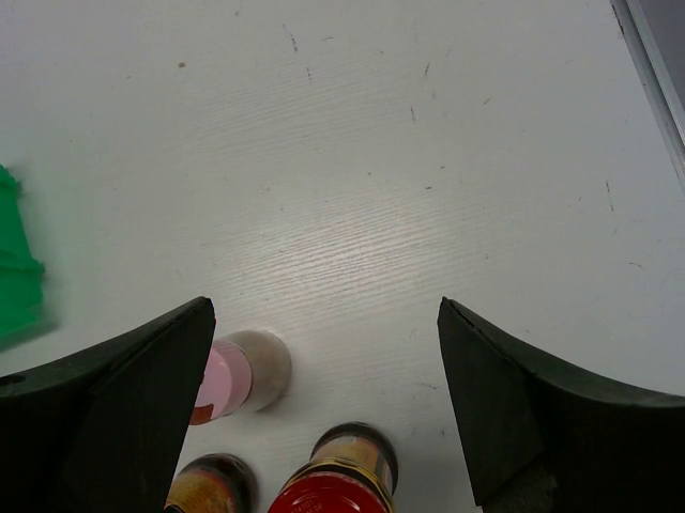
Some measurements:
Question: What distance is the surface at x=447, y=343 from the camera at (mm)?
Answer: Approximately 141mm.

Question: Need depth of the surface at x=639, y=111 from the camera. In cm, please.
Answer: Approximately 34.0cm.

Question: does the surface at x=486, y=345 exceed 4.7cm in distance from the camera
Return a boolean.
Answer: True

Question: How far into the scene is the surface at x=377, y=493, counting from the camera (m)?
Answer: Approximately 0.206m.

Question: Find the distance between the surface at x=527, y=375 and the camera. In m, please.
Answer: Approximately 0.084m.

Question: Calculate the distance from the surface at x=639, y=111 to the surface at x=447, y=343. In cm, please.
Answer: Approximately 32.5cm.

